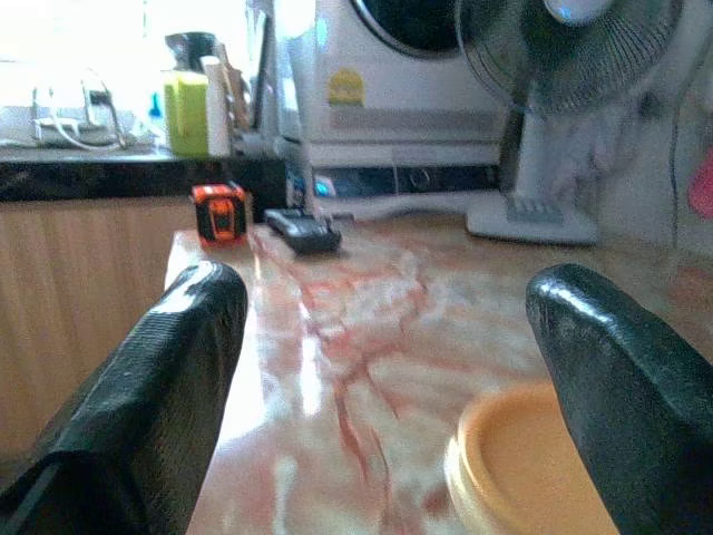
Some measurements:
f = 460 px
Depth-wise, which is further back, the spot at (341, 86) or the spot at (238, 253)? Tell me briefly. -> The spot at (341, 86), by depth.
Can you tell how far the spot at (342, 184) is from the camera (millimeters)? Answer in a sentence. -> I'd estimate 964 mm.
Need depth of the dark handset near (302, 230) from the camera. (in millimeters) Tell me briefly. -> Maybe 658 mm.
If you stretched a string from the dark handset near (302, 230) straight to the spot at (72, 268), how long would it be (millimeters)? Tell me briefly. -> ~634 mm
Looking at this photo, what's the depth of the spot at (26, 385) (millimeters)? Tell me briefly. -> Approximately 1038 mm.
